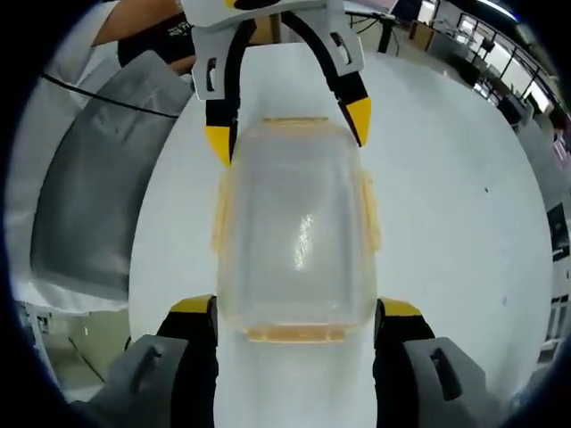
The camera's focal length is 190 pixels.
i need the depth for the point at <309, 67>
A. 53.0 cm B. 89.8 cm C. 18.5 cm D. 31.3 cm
D.

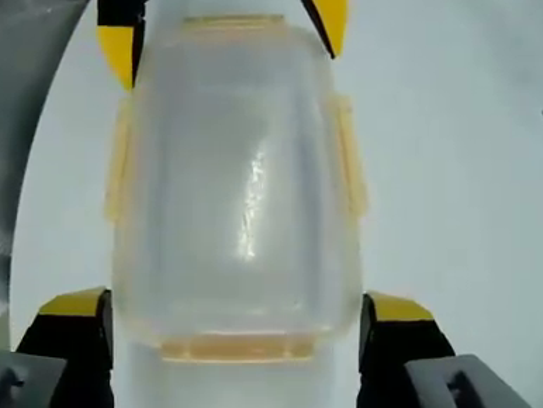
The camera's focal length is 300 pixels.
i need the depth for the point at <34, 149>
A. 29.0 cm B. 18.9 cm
B.

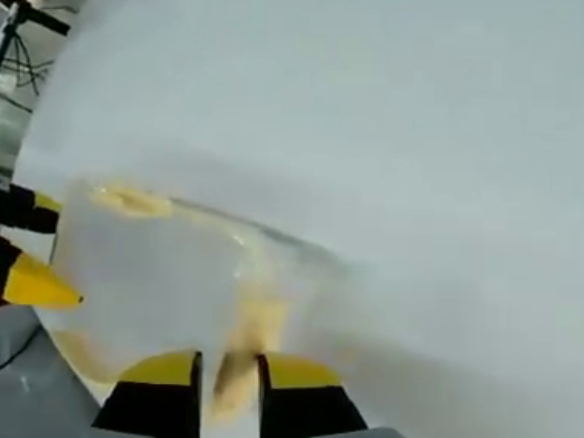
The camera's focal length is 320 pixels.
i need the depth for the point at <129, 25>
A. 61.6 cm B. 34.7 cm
B.

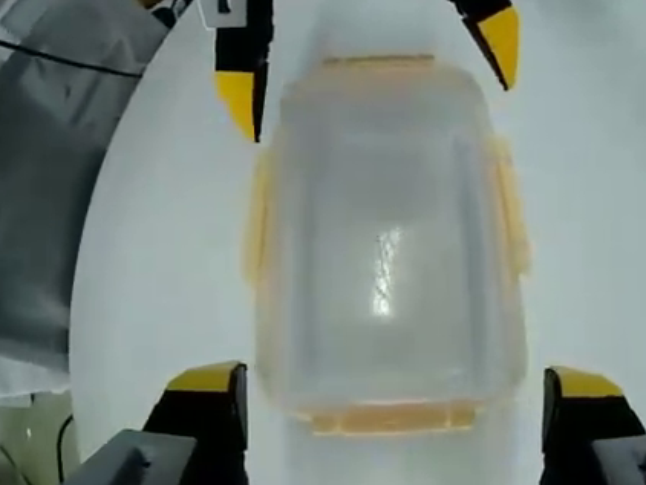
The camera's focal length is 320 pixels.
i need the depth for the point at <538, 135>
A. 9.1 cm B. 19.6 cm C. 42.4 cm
B.

